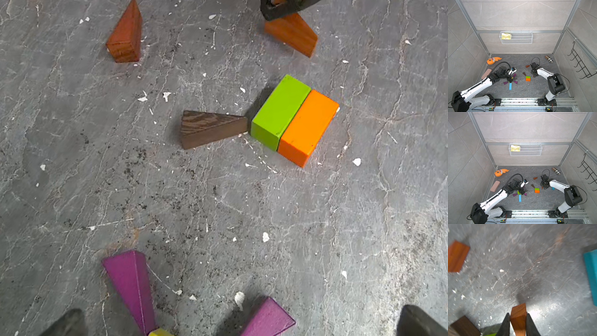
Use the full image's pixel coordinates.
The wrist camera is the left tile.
In this picture, the dark brown wedge at pixel 211,128 is left of the gripper or right?
Answer:
left
With 44 cm more along my pointing direction, would I still be short of the dark brown wedge at pixel 211,128? Return a boolean.
Answer:
false
